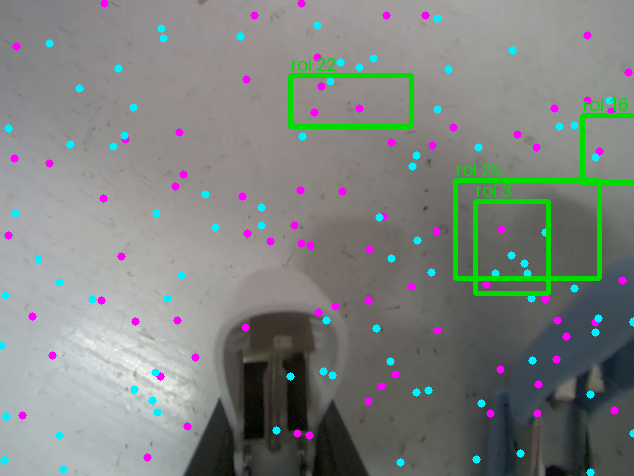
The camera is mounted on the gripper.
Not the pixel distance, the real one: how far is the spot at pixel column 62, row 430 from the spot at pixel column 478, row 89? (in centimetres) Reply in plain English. They're about 19.5cm apart.
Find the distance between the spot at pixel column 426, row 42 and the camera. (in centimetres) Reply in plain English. About 12.8cm.
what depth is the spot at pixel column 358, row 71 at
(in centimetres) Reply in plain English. I'd estimate 12.3cm.
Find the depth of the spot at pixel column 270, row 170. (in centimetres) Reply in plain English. Looks like 11.5cm.
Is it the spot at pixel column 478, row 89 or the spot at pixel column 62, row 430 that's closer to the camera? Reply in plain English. Pretty sure it's the spot at pixel column 62, row 430.
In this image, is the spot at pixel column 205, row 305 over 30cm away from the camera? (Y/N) N
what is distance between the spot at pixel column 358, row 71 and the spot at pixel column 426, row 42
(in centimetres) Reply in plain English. Close to 3.0cm.
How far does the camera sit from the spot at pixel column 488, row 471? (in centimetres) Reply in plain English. That's 12.3cm.
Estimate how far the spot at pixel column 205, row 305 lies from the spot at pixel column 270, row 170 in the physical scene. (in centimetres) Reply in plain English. Approximately 5.3cm.
